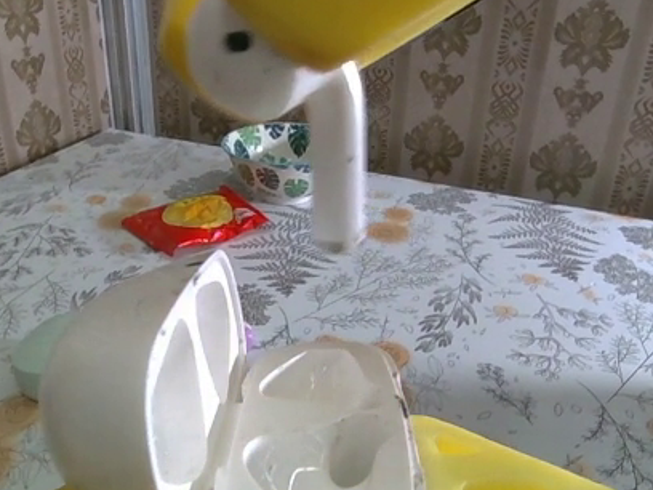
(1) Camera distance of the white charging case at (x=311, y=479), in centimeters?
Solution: Approximately 6.1 centimeters.
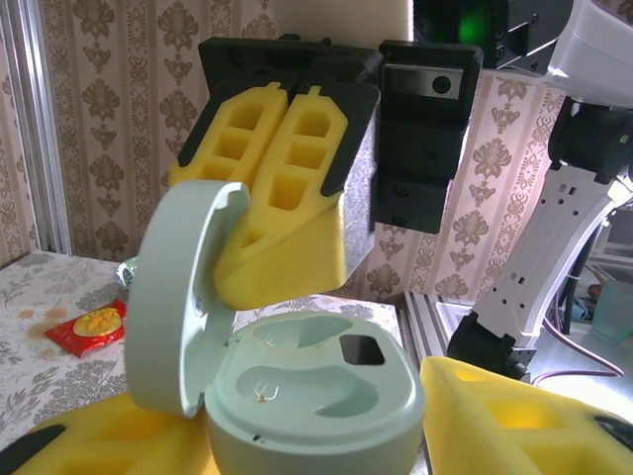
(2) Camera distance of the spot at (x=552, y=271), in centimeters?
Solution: Approximately 39.3 centimeters.
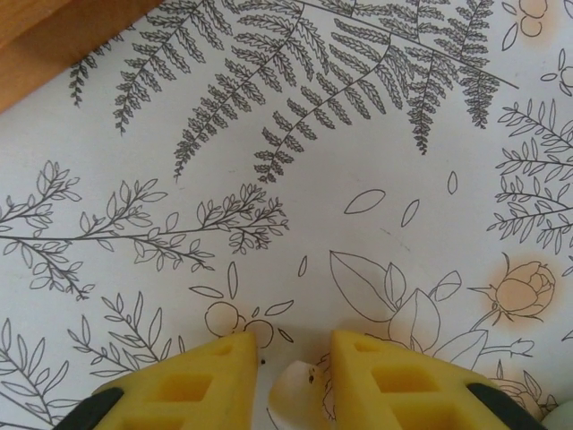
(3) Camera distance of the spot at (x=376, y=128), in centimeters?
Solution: Approximately 9.7 centimeters.
